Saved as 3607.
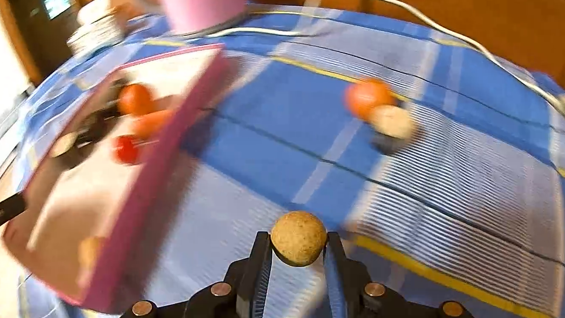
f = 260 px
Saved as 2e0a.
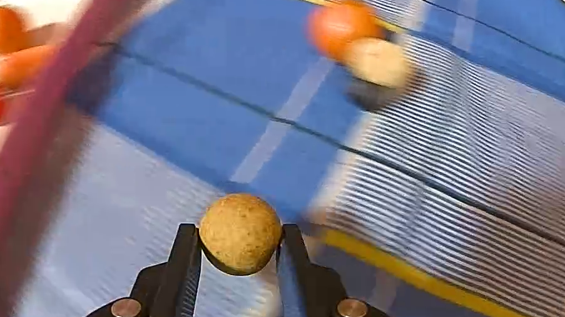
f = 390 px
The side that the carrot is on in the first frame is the left.
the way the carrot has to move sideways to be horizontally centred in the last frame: right.
